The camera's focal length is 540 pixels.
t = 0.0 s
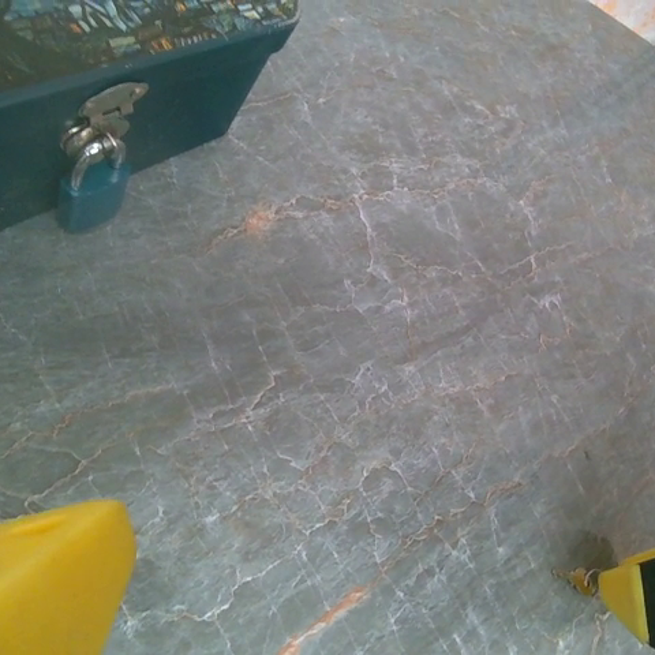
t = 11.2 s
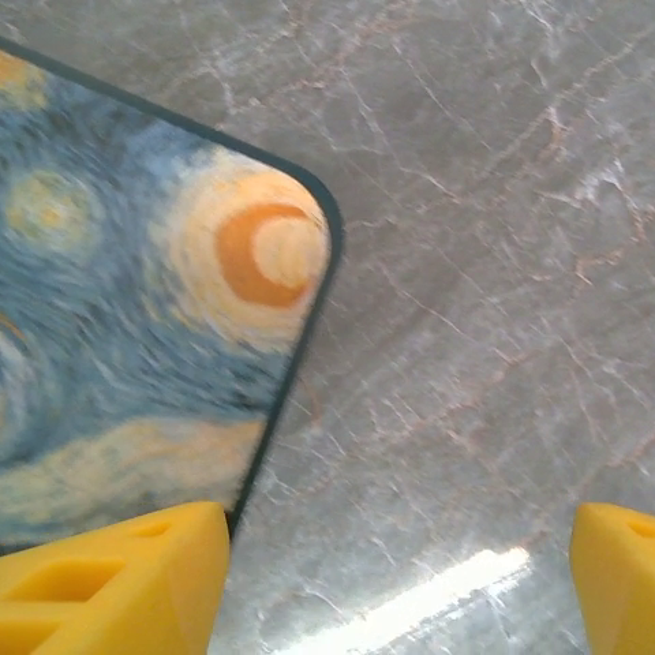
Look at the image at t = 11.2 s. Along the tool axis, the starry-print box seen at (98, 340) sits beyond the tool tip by 1 centimeter.
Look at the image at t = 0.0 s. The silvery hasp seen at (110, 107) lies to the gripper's left.
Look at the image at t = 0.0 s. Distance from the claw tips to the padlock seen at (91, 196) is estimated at 16 centimeters.
